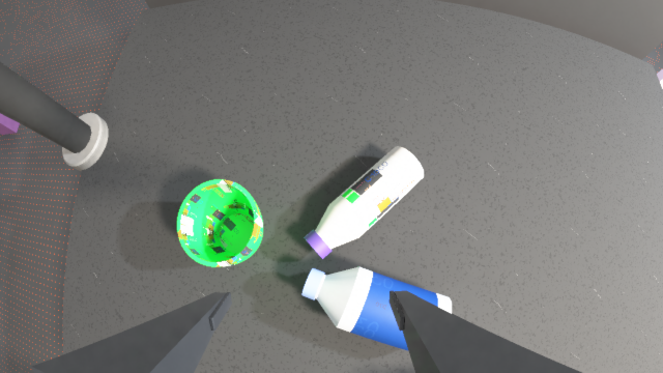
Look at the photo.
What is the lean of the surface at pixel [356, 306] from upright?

83 degrees.

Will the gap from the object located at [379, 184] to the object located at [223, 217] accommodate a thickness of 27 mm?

Yep.

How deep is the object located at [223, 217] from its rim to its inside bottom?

73 mm.

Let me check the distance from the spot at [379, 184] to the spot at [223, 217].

180 mm.

